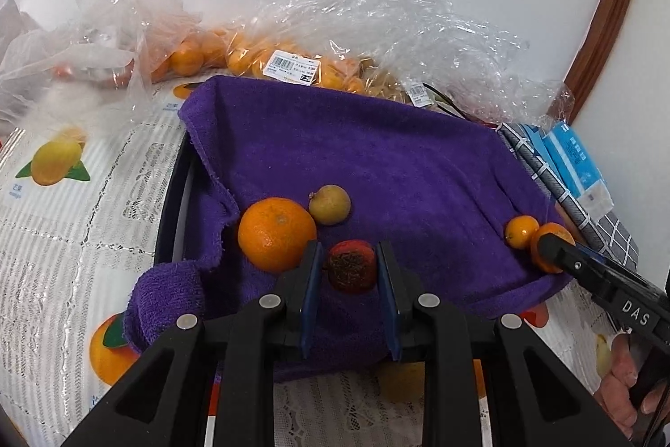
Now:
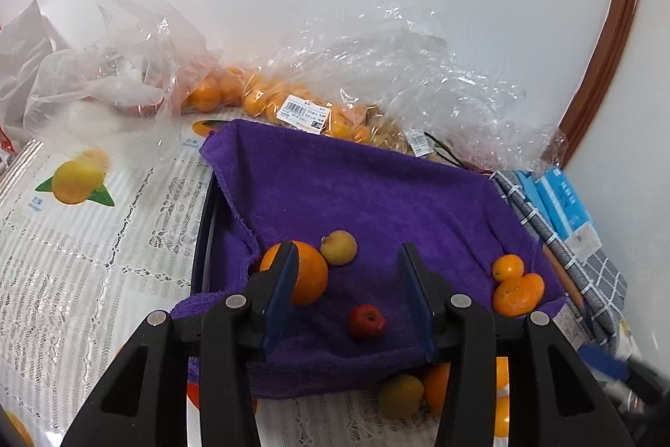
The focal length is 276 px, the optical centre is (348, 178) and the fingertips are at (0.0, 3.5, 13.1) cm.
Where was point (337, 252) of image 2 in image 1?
[328, 209]
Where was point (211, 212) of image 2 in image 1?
[184, 174]
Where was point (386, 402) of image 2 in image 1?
[388, 385]
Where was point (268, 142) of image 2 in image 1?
[251, 96]
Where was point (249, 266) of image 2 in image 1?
[223, 229]
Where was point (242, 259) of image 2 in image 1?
[217, 222]
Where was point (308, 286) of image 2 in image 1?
[292, 247]
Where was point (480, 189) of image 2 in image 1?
[485, 142]
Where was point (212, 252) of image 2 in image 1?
[187, 216]
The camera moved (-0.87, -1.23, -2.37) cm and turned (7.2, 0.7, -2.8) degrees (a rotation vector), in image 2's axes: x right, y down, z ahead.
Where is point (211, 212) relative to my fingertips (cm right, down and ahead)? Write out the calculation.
Same point in image 1: (184, 174)
Lens distortion: too large to triangulate
Depth by eye ~ 15.6 cm
Right of the camera ~ -8.6 cm
Down from the camera ~ 2.1 cm
From the fingertips = (right, down, depth) - fingertips = (-8.6, 2.1, 15.6) - (0.0, 3.5, 13.1) = (-8.6, -1.4, 2.5) cm
Is that point where the fingertips would close? no
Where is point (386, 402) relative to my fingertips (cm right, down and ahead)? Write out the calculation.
Same point in image 1: (388, 385)
Lens distortion: too large to triangulate
Depth by eye ~ 11.2 cm
Right of the camera ~ 2.1 cm
Down from the camera ~ 12.2 cm
From the fingertips = (right, down, depth) - fingertips = (2.1, 12.2, 11.2) - (0.0, 3.5, 13.1) = (2.1, 8.7, -1.9) cm
Is that point where the fingertips would close? no
